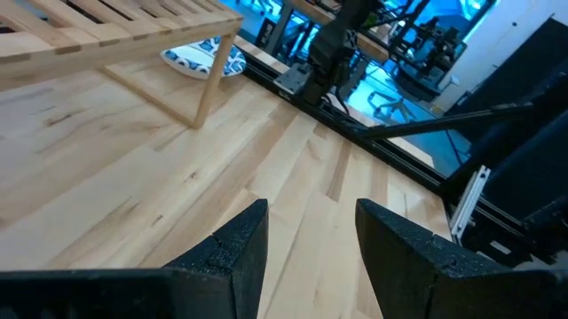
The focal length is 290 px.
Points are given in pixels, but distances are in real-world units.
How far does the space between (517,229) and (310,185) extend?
21.26 inches

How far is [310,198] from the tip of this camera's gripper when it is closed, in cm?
32.0

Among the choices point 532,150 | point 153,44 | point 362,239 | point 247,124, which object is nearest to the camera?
point 362,239

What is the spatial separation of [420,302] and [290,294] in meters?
0.256

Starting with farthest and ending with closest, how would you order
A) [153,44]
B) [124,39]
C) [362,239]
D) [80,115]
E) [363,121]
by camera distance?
1. [363,121]
2. [80,115]
3. [153,44]
4. [124,39]
5. [362,239]

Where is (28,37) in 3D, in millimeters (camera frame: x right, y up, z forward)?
(-129, 62, 142)

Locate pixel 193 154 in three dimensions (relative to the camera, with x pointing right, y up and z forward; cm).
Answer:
(-12.3, 1.0, 38.3)

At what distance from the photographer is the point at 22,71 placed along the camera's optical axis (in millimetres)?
136

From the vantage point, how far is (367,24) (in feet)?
1.811

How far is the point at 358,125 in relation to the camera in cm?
62.6

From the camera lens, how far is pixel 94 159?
307 millimetres

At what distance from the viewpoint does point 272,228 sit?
353 millimetres

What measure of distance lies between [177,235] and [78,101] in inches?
8.76

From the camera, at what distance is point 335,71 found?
565 millimetres

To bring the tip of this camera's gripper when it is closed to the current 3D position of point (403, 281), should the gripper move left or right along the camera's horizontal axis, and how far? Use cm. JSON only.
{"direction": "right", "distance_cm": 2.0}

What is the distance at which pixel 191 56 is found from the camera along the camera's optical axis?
0.561 metres

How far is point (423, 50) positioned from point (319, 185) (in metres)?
2.026

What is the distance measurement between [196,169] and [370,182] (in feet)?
1.080

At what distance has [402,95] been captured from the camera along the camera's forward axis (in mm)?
4013

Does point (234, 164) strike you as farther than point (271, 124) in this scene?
No

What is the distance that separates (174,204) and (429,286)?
29.5cm

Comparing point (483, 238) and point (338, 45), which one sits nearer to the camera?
point (338, 45)

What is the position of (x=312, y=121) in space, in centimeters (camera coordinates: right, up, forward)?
(5.7, 8.8, 62.1)

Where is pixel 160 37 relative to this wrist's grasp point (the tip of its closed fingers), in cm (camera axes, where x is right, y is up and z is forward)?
(-10.5, 11.3, 10.5)

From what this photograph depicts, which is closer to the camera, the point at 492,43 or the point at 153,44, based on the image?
the point at 153,44

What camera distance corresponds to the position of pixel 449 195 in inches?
24.73

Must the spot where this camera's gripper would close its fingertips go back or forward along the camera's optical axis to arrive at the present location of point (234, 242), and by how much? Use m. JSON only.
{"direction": "back", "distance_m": 0.039}
